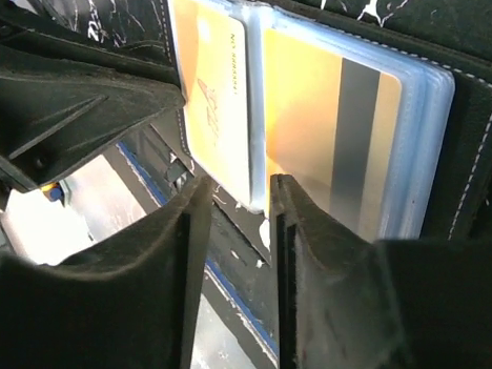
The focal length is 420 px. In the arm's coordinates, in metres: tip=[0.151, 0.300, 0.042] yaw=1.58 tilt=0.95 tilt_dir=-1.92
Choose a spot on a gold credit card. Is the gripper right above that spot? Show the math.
Gold credit card: at (330, 105)
Where the gripper would land: (277, 161)
Error right in the image: about 0.022 m
Error up in the image: about 0.035 m
Image right, in the arm's axes = (cos(yaw), sin(yaw)) = (cos(1.58), sin(1.58)) = (-0.009, 1.000)
Image up, in the arm's axes = (-sin(yaw), cos(yaw)) = (-1.000, -0.009)
Move = error right * image right + error up * image up = 0.022 * (-0.009, 1.000) + 0.035 * (-1.000, -0.009) = (-0.035, 0.022) m
Goal = tip + move = (0.151, 0.300) + (-0.035, 0.022) = (0.116, 0.322) m
Distance to move = sqrt((-0.035)^2 + 0.022^2) = 0.041 m
Lined up (within 0.02 m)? 0.041 >= 0.02, so no
